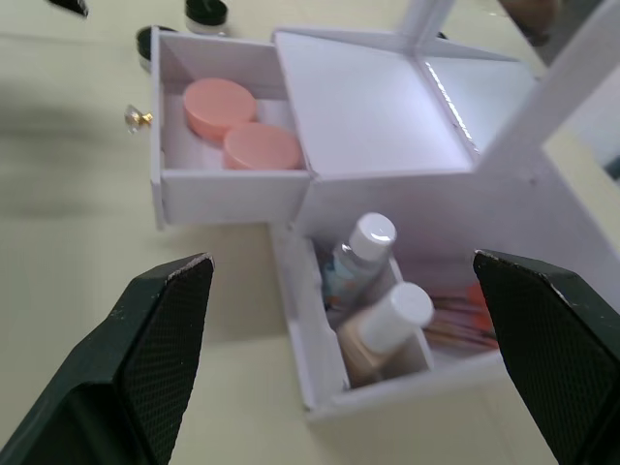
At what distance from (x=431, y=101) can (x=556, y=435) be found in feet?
0.898

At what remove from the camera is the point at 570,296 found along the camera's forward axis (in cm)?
6.9

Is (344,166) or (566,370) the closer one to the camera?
(566,370)

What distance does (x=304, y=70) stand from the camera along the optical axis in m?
0.281

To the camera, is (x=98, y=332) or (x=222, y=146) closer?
(x=98, y=332)

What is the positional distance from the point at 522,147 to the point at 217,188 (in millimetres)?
188

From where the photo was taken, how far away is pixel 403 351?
22.6 centimetres

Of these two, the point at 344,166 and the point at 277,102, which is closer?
the point at 344,166

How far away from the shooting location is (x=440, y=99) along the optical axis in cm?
29.8

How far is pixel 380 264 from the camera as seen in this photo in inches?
9.27

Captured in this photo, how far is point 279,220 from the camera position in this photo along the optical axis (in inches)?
10.33

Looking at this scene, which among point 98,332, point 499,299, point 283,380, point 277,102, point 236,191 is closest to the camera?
point 98,332

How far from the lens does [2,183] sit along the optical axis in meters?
0.291

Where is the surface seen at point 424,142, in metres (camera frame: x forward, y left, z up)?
(0.265, -0.078, 0.059)

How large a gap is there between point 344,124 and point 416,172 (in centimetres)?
5.8

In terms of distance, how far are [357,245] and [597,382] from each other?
0.553ft

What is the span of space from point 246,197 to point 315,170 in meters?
0.045

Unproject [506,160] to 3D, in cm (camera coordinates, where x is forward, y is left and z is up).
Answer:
(24.4, -12.5, 4.3)

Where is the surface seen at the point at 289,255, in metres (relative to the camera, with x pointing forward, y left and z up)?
(0.286, 0.017, -0.020)

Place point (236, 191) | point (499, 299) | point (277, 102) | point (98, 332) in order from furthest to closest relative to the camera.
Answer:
point (277, 102)
point (236, 191)
point (499, 299)
point (98, 332)

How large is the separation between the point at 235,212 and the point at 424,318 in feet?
0.426

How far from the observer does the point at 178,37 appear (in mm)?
276

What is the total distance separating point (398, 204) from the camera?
0.261 meters
